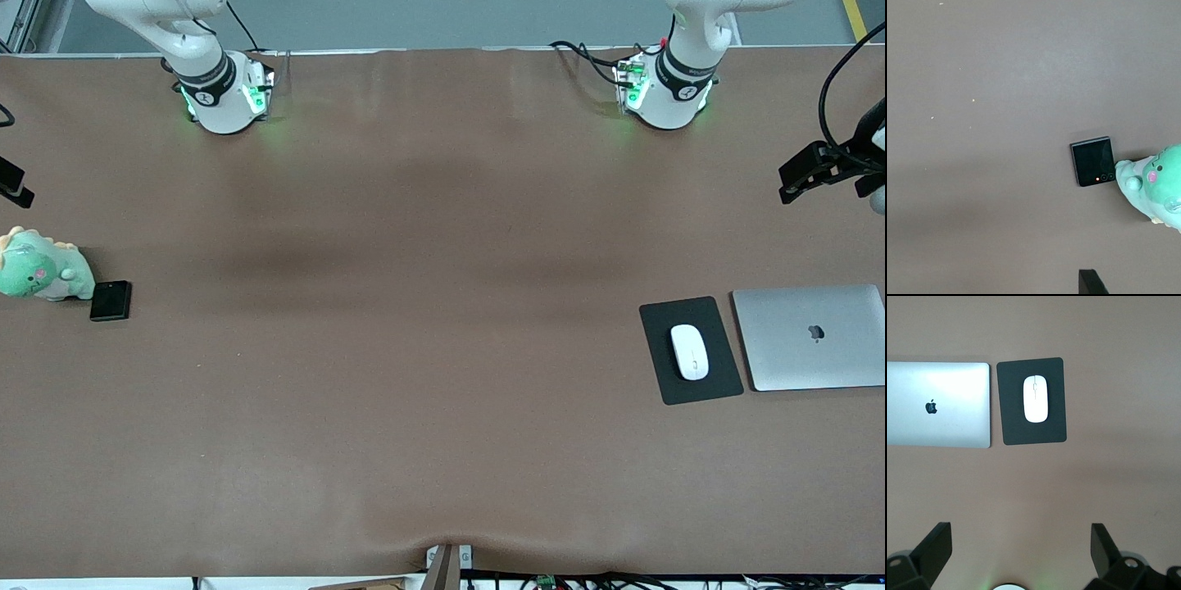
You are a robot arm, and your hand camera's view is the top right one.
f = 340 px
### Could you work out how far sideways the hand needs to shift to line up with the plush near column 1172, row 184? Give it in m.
right 0.247

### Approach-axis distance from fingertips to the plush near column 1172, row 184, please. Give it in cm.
29.1

